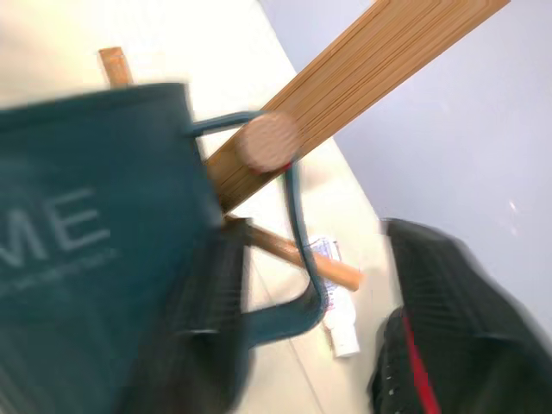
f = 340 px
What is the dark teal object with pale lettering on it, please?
A mug

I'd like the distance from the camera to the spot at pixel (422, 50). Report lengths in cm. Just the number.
9.0

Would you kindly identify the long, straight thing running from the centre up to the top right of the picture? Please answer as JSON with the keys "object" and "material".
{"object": "post", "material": "wood"}

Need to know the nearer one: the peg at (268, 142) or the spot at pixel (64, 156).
spot at pixel (64, 156)

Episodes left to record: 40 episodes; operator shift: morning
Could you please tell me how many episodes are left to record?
40 episodes

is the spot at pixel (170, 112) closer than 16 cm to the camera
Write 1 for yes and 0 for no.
1

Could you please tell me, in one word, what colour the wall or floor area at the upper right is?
Grey

